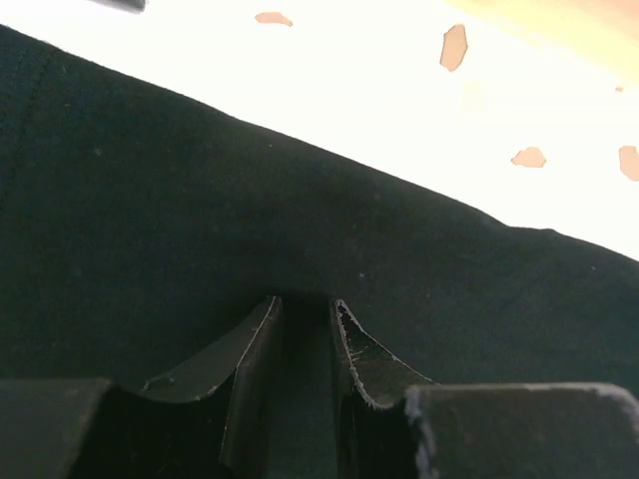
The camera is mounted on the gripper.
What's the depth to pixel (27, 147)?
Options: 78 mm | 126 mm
126 mm
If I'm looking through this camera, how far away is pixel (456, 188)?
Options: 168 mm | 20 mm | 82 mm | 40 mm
168 mm
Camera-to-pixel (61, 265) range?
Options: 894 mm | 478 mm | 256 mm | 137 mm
137 mm
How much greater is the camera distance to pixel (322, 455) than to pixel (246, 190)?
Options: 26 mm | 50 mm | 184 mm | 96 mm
26 mm
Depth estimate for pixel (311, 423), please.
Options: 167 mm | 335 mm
167 mm
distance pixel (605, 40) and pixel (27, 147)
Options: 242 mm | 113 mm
242 mm
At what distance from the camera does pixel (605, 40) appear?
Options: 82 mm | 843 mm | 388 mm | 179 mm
179 mm
